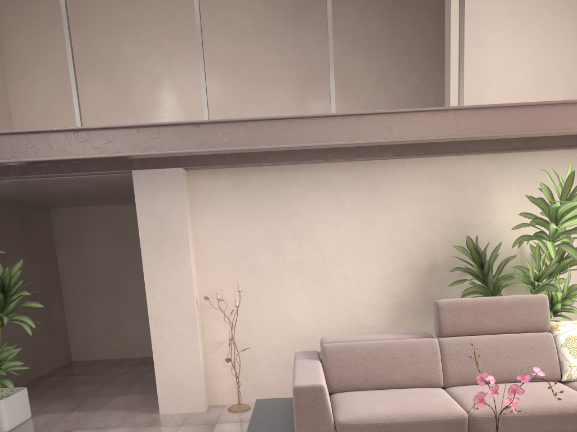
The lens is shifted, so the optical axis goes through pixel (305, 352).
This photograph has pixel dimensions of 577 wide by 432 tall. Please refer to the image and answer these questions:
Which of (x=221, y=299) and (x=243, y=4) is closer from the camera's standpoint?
(x=221, y=299)

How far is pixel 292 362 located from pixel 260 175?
1.61 m

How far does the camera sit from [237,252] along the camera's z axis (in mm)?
4345

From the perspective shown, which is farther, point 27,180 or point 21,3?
point 21,3

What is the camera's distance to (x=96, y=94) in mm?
5770

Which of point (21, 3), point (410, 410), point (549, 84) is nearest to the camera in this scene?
point (410, 410)

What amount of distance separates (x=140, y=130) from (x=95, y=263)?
144 inches

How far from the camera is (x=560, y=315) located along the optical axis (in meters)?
3.94

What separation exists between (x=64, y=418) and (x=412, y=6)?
5.59m

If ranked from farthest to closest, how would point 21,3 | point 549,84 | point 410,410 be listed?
point 21,3 > point 549,84 > point 410,410

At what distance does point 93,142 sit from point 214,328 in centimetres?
171

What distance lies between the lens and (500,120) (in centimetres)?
348

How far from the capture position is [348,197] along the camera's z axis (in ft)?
14.0

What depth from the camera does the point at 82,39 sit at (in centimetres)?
566

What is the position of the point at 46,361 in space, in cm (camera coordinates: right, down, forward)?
(-320, 11, 630)

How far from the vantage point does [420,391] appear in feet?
10.9

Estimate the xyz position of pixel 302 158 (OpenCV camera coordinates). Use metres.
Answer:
(-0.03, -1.59, 4.18)

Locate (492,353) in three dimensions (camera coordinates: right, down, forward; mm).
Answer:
(1263, 9, 3450)

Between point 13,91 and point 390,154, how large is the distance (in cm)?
449

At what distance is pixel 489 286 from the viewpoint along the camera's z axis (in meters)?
3.96

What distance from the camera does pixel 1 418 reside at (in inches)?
163

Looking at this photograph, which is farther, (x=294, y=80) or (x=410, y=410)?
(x=294, y=80)

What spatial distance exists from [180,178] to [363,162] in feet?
4.89
